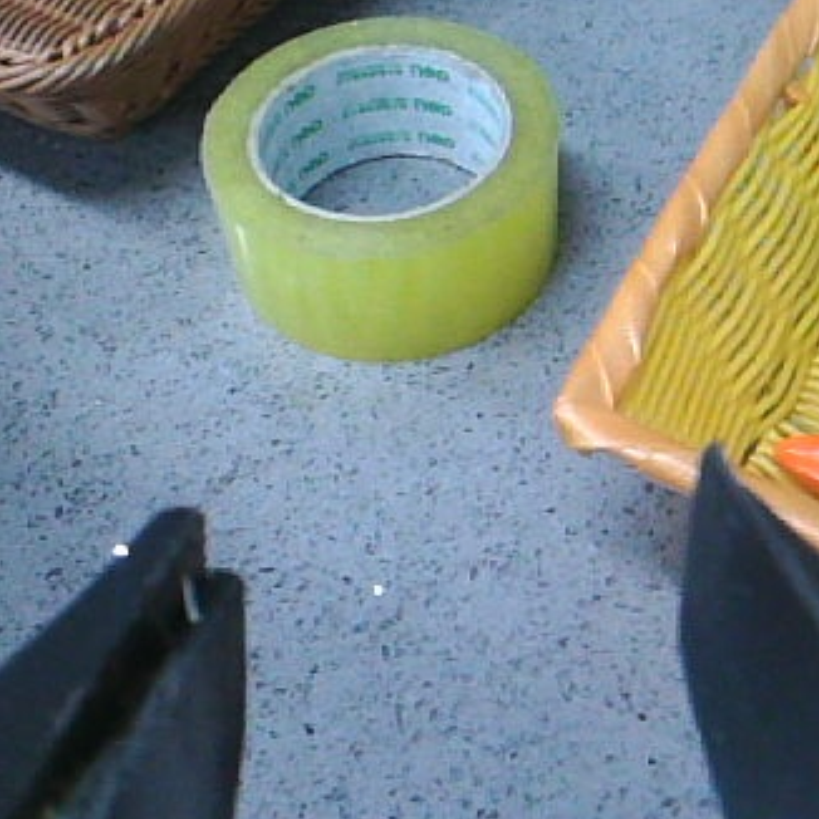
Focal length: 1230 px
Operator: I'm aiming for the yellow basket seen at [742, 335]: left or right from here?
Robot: Right.
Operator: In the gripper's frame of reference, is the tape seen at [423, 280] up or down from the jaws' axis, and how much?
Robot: Down: 2.5 inches.
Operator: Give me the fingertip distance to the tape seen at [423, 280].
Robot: 9.5 inches.
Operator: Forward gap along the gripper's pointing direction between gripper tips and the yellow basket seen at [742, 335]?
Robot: 8.1 inches.
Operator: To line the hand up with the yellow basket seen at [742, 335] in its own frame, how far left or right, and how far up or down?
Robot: Right: 3.1 inches / down: 2.7 inches.
